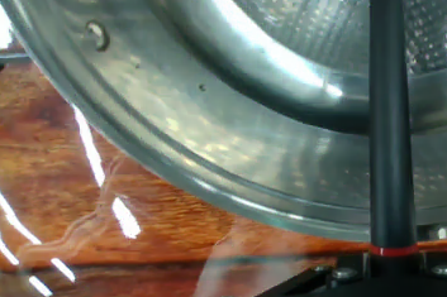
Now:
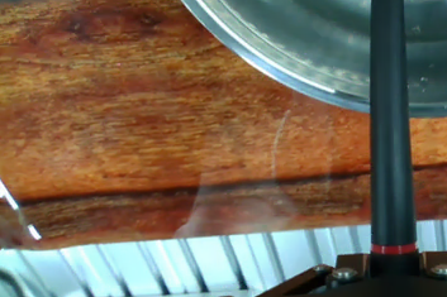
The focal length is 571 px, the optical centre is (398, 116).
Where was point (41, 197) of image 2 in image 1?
[38, 267]
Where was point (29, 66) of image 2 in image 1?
[9, 150]
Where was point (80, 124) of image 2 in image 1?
[67, 202]
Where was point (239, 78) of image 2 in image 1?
hidden
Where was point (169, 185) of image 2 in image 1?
[160, 259]
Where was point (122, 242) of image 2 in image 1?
out of view
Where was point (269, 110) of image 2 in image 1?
hidden
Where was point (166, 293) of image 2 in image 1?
out of view
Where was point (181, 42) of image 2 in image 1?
hidden
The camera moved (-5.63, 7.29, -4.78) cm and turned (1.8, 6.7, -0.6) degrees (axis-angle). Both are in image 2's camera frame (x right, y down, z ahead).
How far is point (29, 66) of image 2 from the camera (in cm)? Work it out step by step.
Match in image 1: (9, 150)
Lens distortion: small
Corrected for the turn = (9, 150) rotated by (-1.8, -6.7, 0.6) degrees = (-99, 167)
Shift in x = -99 − 29 = -128 px
Pixels from centre = -99 − 398 = -497 px
Depth = (focal length × move right − pixels from centre × move ahead) / shift = (571 × (-5.63) − (-497) × (-4.78)) / (-128) = (-3214.73 − 2375.66) / (-128) = -5590.39 / (-128) = 43.7 cm
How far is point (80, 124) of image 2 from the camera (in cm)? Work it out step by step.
Match in image 1: (67, 202)
Lens distortion: small
Corrected for the turn = (67, 202) rotated by (-1.8, -6.7, 0.6) degrees = (-32, 224)
Shift in x = -32 − 80 = -112 px
Pixels from centre = -32 − 398 = -430 px
Depth = (focal length × move right − pixels from centre × move ahead) / shift = (571 × (-5.63) − (-430) × (-4.78)) / (-112) = (-3214.73 − 2055.4) / (-112) = -5270.13 / (-112) = 47.1 cm
